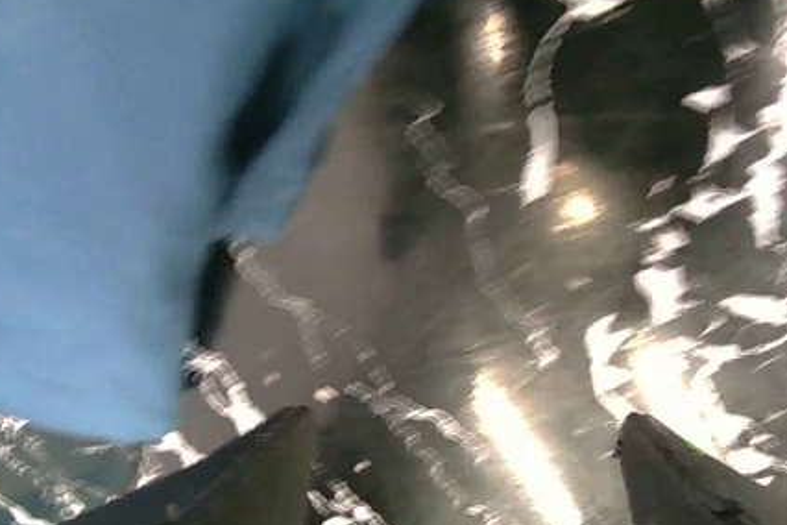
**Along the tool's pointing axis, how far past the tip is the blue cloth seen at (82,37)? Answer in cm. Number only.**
2.8

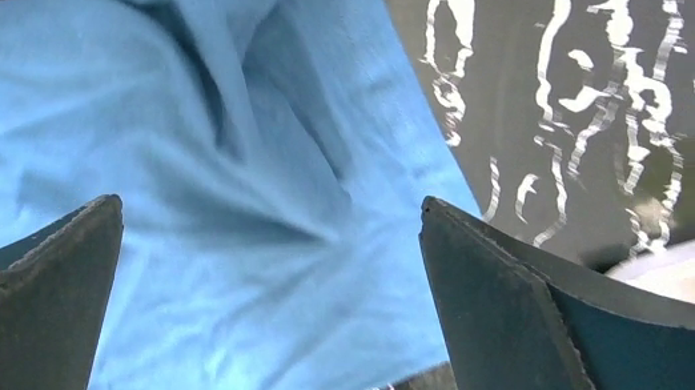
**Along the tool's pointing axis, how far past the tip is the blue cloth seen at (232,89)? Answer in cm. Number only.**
5.8

